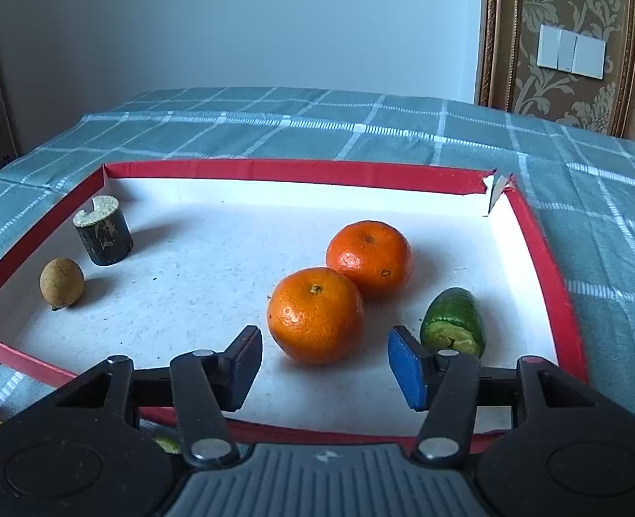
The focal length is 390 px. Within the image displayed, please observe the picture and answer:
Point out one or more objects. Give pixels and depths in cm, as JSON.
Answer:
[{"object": "red tray", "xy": [278, 169], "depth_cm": 27.2}, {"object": "longan", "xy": [61, 283], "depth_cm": 18.9}, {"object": "orange", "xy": [315, 314], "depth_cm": 15.9}]

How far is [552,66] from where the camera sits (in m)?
0.610

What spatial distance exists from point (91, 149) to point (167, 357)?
1.228ft

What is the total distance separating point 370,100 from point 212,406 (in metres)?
0.512

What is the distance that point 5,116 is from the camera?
2.561ft

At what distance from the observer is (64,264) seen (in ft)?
0.640

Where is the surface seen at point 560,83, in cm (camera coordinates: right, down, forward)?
(50.6, -35.9, 63.2)

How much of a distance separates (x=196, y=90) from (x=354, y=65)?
332 millimetres

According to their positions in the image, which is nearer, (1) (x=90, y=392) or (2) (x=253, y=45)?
(1) (x=90, y=392)

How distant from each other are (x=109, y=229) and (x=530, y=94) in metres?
0.782

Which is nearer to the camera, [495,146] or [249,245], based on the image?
[249,245]

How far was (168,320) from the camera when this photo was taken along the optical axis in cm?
19.6

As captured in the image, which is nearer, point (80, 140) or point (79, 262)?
point (79, 262)

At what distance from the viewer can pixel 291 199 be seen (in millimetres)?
277

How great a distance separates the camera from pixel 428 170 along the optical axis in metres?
0.257

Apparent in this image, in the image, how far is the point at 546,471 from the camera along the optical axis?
4.6 centimetres

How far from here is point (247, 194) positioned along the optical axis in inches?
11.05

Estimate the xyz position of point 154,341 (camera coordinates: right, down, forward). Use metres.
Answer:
(-0.084, 0.043, 0.185)
